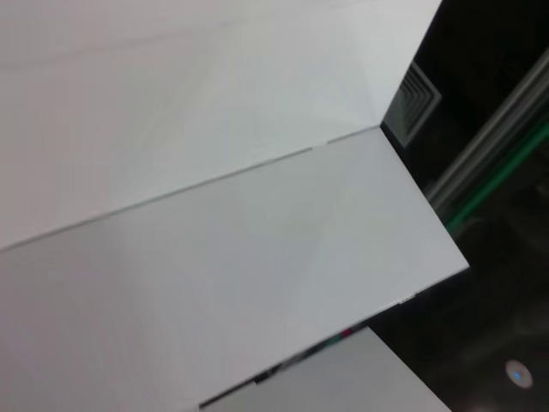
### Need depth of pixel <333, 202> from the camera. Report lengths in cm. Round it. Leave out the unit.
113

### How much distance lies between pixel <169, 229> and pixel <534, 87>, point to point in cm? Round it. Leave out the unit.
185

### Where along the depth axis is pixel <21, 396>, counting from the camera in cm? Round it. Leave out the unit.
83

